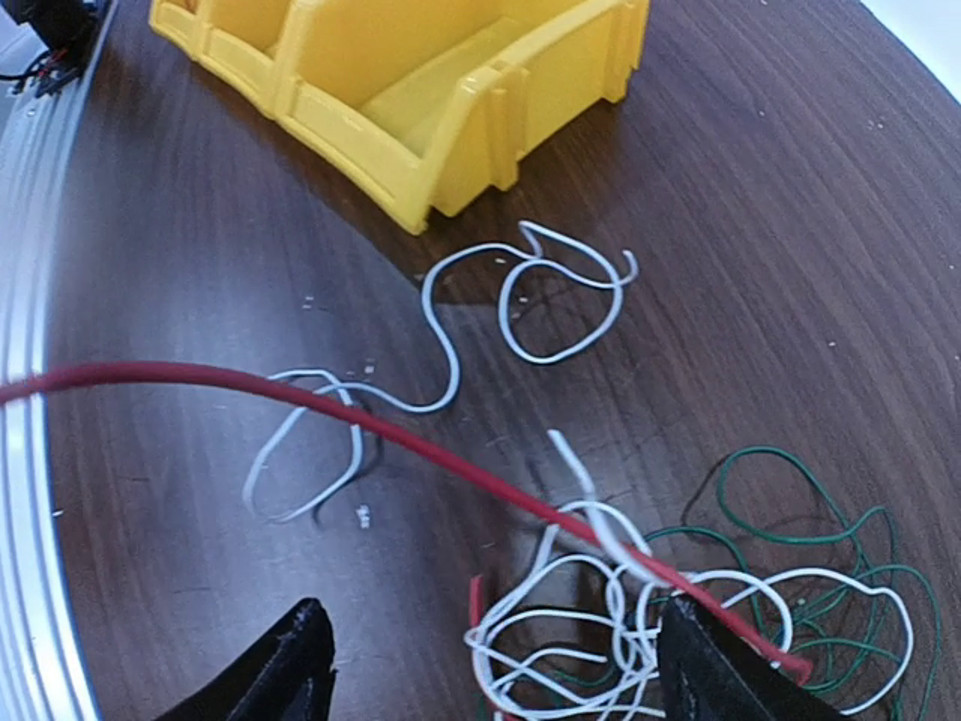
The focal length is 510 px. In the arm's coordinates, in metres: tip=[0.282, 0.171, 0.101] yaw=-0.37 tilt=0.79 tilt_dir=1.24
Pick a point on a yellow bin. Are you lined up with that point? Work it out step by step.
Yellow bin: at (425, 96)
Going straight down, the gripper lands at: (504, 592)
Gap right in the picture ≈ -0.039 m
Gap up in the picture ≈ 0.254 m
Picture right, in the arm's axes = (cos(yaw), sin(yaw)) = (cos(-0.37), sin(-0.37)) = (0.932, -0.362)
Picture up, in the arm's axes = (-sin(yaw), cos(yaw)) = (0.362, 0.932)
Move = gap right * picture right + gap up * picture up = -0.039 * (0.932, -0.362) + 0.254 * (0.362, 0.932) = (0.056, 0.251) m
Target = tip + move = (0.282, 0.171) + (0.056, 0.251) = (0.338, 0.422) m
Distance to move = sqrt(0.056^2 + 0.251^2) = 0.257 m
Lined up (within 0.02 m)? 0.257 >= 0.02, so no
